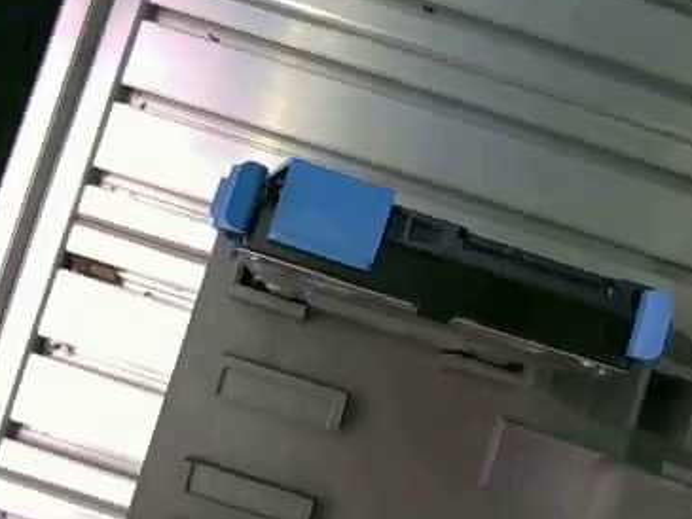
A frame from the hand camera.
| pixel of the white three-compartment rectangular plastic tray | White three-compartment rectangular plastic tray not visible. |
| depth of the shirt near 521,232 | No shirt in this image. |
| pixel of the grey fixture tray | 463,482 |
